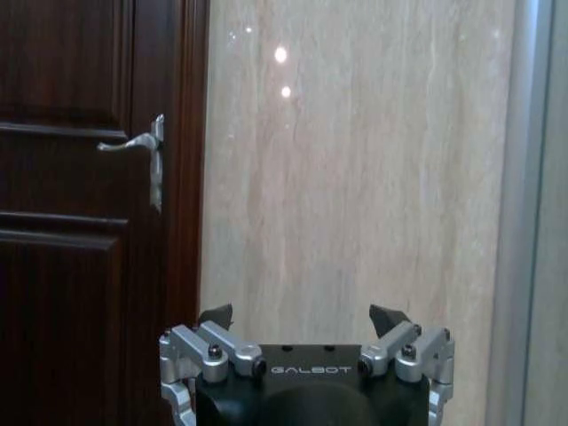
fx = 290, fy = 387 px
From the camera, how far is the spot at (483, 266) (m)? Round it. 0.49 meters
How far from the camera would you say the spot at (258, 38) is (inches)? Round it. 19 inches
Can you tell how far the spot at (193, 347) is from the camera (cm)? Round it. 13 centimeters
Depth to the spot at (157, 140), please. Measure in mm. 557 millimeters
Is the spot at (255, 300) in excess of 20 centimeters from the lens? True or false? True
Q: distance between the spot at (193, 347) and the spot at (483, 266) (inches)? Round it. 20 inches
